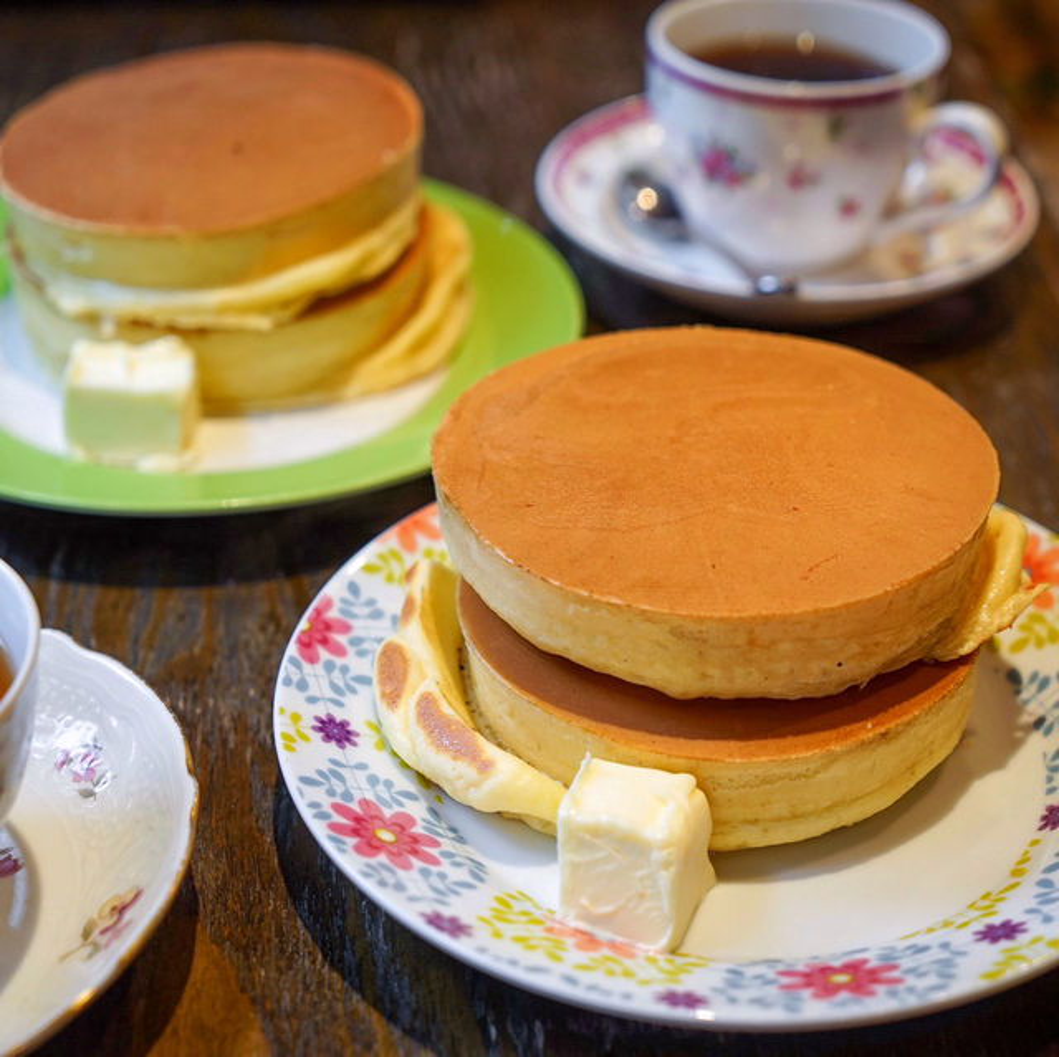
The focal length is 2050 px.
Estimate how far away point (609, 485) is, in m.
0.460
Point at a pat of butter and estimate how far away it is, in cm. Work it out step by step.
Position in the image: (634, 852)
Edge pixels: (621, 765), (647, 945)
Apparent size = sqrt((647 - 621)^2 + (945 - 765)^2) = 182 px
Real size ≈ 3.8 cm
Depth = focal length * real size / apparent size = 2050 * 3.8 / 182 = 42.8 cm
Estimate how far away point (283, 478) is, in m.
0.586
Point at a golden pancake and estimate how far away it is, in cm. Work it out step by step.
Position in the image: (715, 506)
Edge pixels: (437, 482), (983, 531)
Apparent size = sqrt((983 - 437)^2 + (531 - 482)^2) = 548 px
Real size ≈ 12.1 cm
Depth = focal length * real size / apparent size = 2050 * 12.1 / 548 = 45.3 cm
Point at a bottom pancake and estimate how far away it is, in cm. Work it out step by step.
Position in the image: (722, 736)
Edge pixels: (469, 697), (940, 761)
Apparent size = sqrt((940 - 469)^2 + (761 - 697)^2) = 475 px
Real size ≈ 10.3 cm
Depth = focal length * real size / apparent size = 2050 * 10.3 / 475 = 44.5 cm
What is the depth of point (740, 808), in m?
0.439
